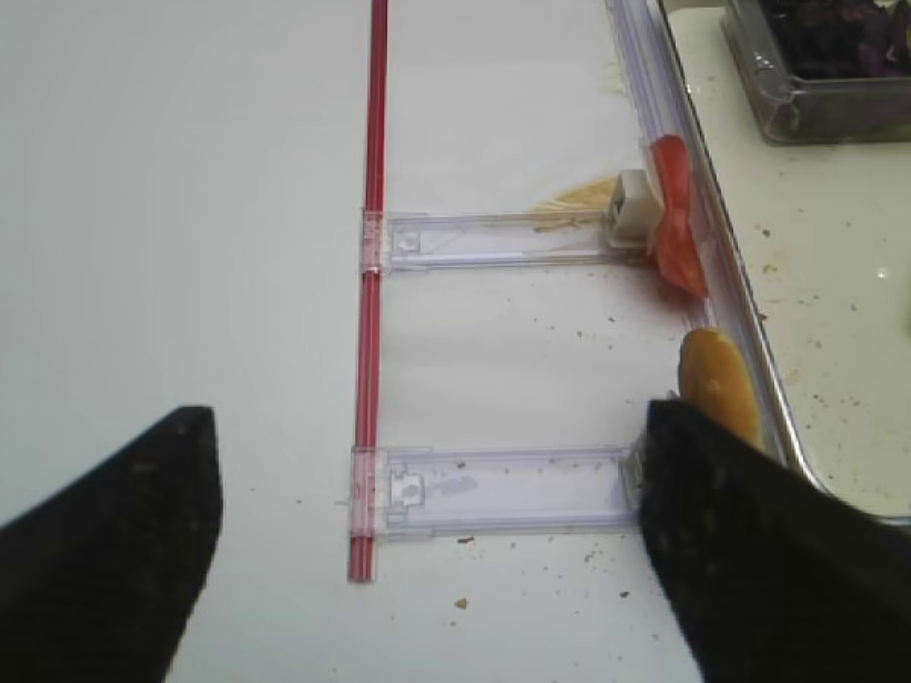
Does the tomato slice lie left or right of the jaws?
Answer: right
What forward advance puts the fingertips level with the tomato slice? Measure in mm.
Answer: 231 mm
